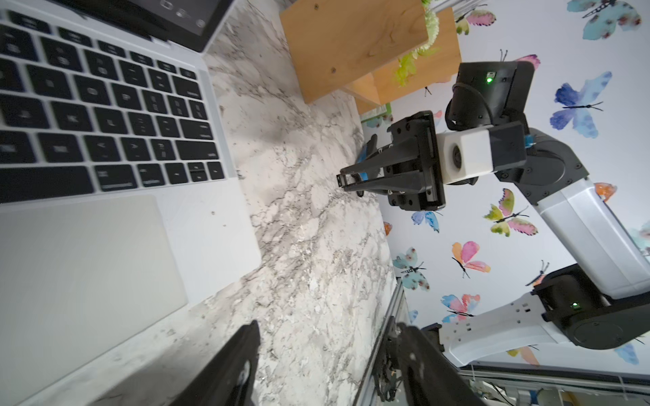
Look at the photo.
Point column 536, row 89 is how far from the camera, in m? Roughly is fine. 0.60 m.
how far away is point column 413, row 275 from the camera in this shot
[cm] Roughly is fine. 80 cm.
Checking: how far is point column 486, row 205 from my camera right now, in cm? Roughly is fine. 68 cm.
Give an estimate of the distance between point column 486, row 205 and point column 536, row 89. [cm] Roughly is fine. 31 cm.
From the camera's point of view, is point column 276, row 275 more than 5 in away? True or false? True.
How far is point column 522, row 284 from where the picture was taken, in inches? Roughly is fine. 26 in.
